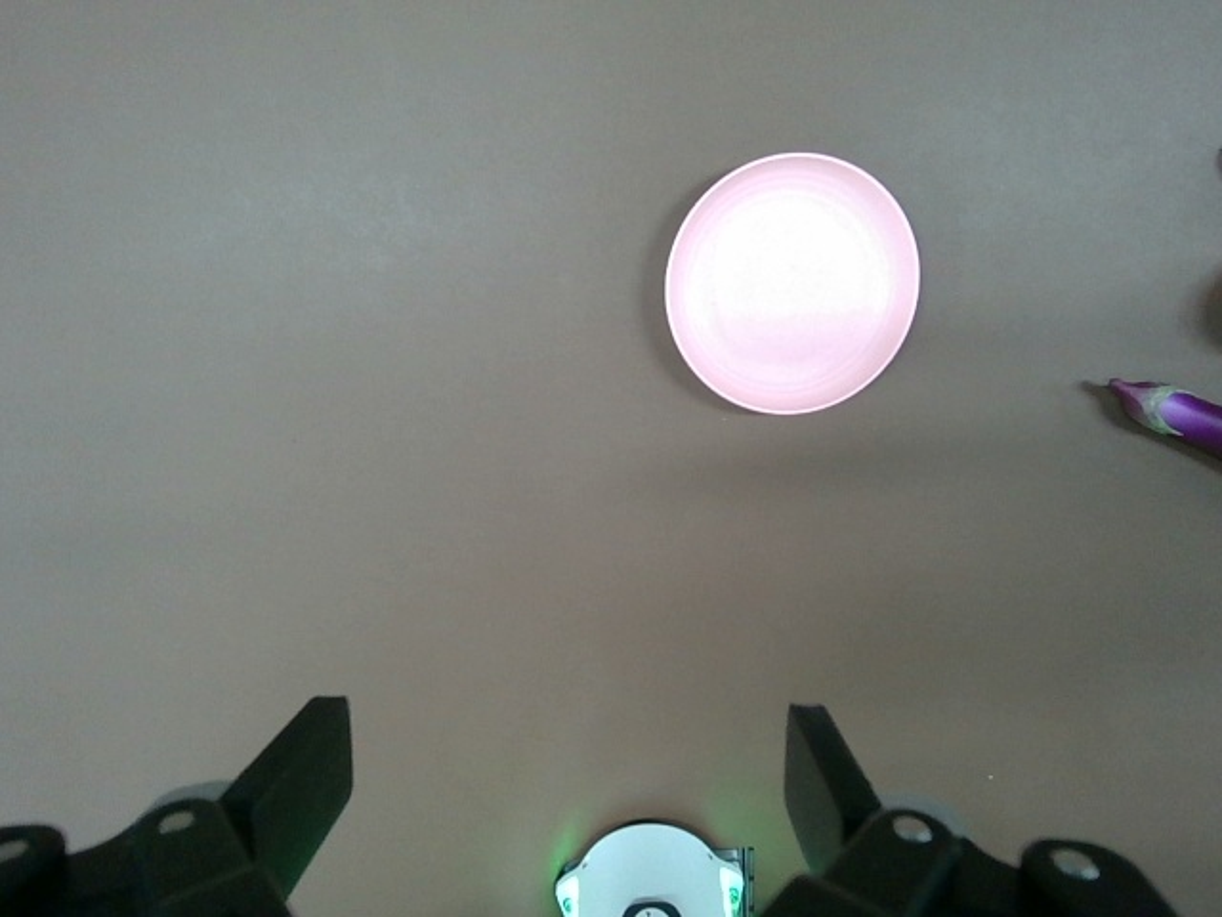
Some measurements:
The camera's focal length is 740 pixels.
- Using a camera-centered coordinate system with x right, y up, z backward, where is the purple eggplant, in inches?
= (17.5, 1.8, -23.3)
